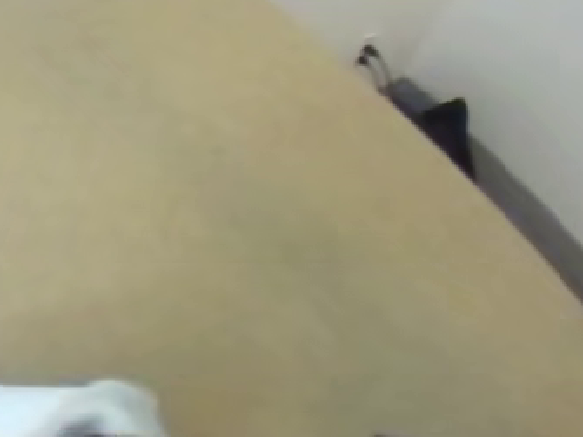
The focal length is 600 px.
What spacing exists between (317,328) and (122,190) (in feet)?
0.531

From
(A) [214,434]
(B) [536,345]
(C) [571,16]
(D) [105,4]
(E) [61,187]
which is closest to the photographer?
(A) [214,434]

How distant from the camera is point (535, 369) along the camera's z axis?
1.430 ft

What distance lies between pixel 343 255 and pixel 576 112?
4.917ft

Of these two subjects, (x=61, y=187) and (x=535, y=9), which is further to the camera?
(x=535, y=9)

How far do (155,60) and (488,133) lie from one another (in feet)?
5.192

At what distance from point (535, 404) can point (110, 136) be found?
0.377 m

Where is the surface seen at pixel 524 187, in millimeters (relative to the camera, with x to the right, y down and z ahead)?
(767, -118, 1878)

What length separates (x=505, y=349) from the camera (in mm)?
437

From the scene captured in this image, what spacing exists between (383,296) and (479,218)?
14.8cm

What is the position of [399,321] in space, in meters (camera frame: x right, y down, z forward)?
(0.077, 0.071, 0.415)

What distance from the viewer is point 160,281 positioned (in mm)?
369

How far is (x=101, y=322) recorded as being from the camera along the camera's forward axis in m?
0.338

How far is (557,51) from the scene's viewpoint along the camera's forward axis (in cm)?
159.4

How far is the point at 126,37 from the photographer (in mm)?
502

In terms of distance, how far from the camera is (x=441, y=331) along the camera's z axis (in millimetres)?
424

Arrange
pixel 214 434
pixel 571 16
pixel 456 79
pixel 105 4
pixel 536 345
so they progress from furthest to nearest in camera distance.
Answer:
1. pixel 456 79
2. pixel 571 16
3. pixel 105 4
4. pixel 536 345
5. pixel 214 434

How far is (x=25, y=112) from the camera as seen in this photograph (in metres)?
0.414

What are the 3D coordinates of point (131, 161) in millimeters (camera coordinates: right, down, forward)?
(-114, -43, 420)

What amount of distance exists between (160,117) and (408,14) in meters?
1.293

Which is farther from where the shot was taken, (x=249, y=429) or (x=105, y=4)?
(x=105, y=4)

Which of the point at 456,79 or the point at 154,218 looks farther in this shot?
the point at 456,79

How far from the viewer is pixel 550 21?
156.8cm
